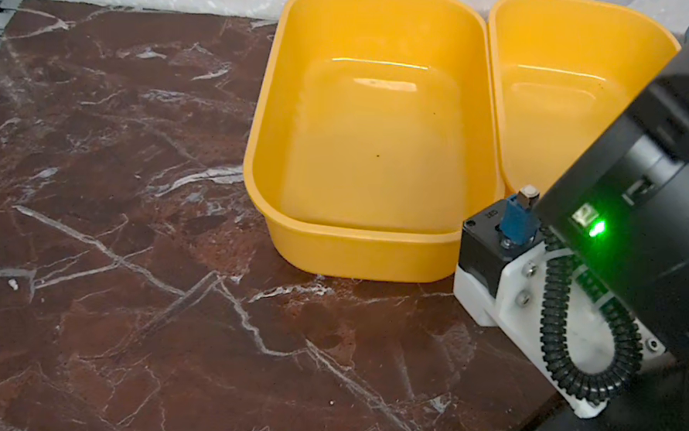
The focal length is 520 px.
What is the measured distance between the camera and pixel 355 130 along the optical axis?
0.44 m

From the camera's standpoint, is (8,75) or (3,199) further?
(8,75)

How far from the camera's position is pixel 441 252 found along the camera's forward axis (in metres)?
0.31

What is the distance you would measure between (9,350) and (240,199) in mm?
168

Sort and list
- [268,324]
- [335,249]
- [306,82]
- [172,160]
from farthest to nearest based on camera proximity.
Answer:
[306,82], [172,160], [268,324], [335,249]

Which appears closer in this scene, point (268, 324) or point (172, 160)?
point (268, 324)

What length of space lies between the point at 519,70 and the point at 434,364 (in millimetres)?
288

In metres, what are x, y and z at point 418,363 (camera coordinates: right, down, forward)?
(0.049, 0.089, 0.323)

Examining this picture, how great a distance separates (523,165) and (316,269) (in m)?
0.19

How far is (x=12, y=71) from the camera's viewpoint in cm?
48.3

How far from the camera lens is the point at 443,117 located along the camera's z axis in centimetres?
45.2

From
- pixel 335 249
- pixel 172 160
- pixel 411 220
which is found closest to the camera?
pixel 335 249

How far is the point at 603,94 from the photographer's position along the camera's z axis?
474mm

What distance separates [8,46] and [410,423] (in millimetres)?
455

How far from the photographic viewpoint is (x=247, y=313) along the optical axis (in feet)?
1.13

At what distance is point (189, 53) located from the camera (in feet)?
1.65

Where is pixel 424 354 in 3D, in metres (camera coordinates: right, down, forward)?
(0.053, 0.084, 0.326)

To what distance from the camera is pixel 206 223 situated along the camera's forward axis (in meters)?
0.39

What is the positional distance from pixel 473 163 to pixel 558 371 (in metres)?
0.26

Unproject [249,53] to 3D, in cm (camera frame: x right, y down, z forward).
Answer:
(-8.1, -13.4, 50.6)

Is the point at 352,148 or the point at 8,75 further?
the point at 8,75

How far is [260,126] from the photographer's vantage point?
1.149 ft
